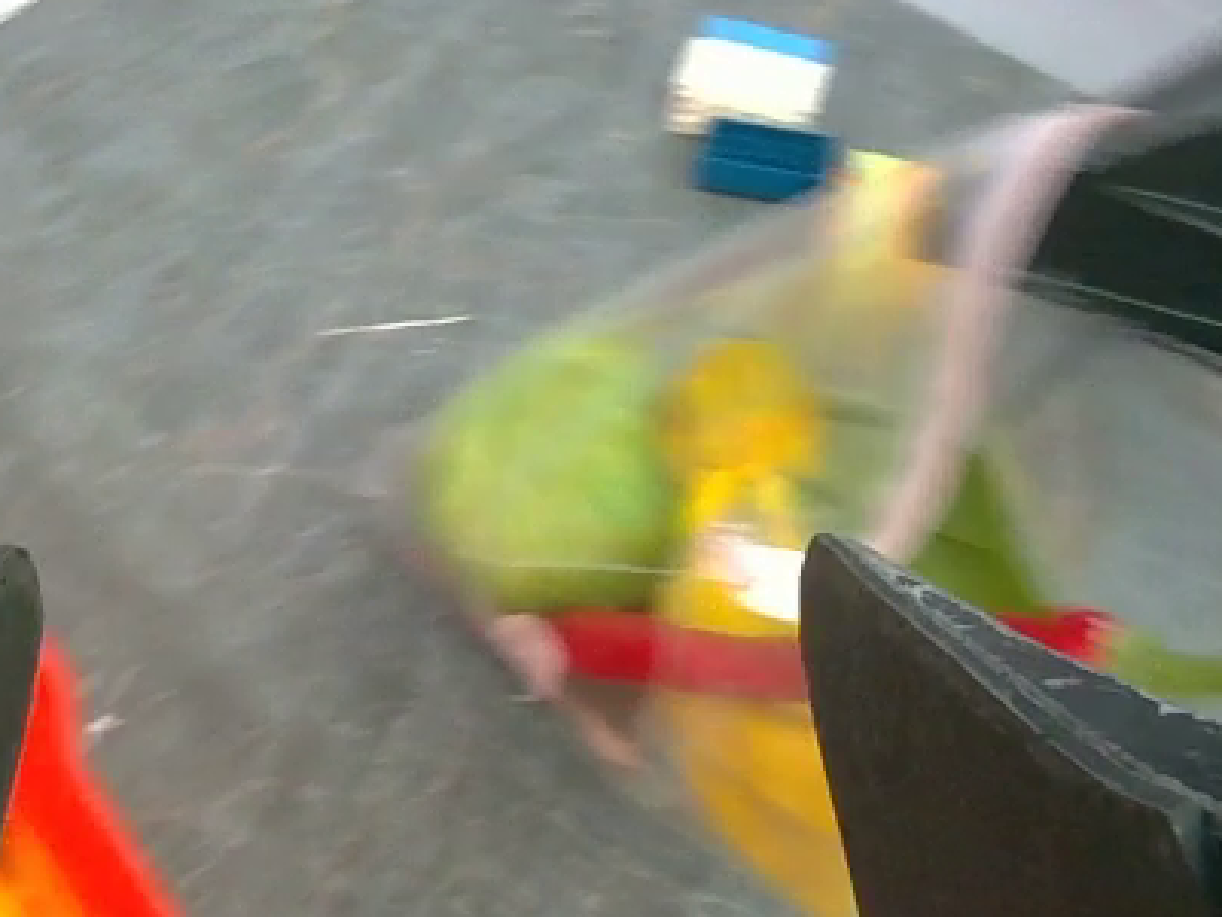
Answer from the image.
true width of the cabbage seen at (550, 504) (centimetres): 7.7
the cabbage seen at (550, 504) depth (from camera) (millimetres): 394
